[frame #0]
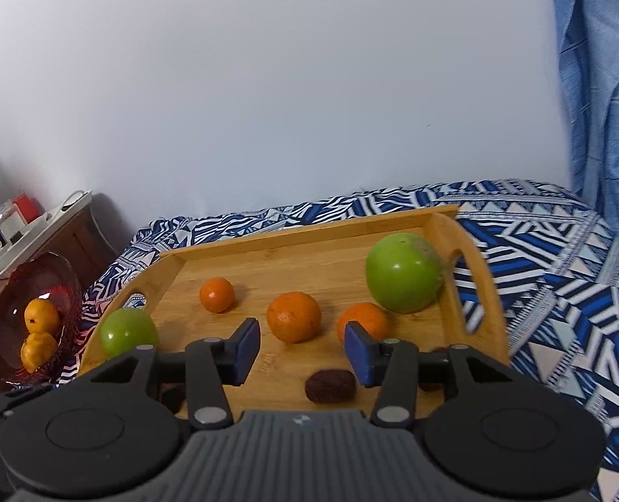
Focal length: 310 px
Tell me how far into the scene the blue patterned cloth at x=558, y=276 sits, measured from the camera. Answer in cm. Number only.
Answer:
21.6
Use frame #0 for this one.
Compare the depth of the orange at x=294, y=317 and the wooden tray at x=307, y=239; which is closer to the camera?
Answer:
orange
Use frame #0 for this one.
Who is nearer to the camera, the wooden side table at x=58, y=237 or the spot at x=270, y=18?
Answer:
spot at x=270, y=18
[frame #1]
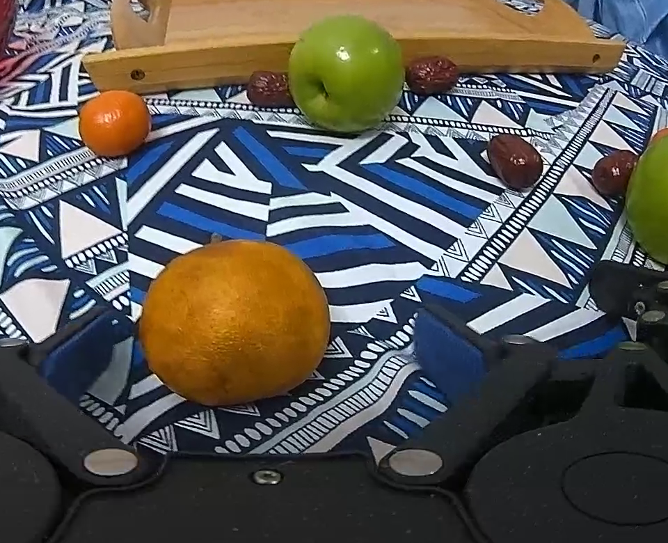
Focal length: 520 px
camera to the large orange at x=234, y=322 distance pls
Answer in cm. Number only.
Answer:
11.6
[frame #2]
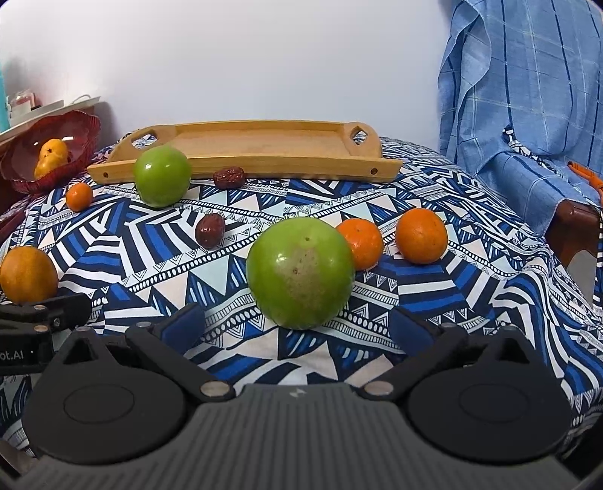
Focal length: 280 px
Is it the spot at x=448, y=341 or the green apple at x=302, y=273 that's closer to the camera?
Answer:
spot at x=448, y=341
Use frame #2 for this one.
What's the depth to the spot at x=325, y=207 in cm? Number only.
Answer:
24.6
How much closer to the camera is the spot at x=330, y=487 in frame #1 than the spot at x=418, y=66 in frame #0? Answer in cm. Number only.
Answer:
30.2
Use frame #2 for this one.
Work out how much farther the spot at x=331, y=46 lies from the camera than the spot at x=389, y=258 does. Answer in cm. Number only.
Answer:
35.1
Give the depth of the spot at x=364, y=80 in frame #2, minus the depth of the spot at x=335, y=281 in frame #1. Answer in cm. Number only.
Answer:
40.7
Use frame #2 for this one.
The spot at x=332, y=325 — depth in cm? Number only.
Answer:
14.8
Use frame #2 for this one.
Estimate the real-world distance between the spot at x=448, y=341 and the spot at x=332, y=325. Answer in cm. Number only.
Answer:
8.1
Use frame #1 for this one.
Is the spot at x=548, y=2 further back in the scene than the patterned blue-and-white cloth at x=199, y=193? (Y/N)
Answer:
Y
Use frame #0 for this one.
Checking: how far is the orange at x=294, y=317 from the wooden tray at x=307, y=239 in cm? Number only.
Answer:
13.5
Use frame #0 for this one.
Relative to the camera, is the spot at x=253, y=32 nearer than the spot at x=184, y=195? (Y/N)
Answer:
Y
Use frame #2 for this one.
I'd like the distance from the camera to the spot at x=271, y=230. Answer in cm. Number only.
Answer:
13.8
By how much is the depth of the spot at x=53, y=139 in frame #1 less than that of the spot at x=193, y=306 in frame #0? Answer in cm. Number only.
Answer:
7.1
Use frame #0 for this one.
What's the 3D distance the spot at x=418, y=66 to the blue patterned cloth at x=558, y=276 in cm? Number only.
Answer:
32.5
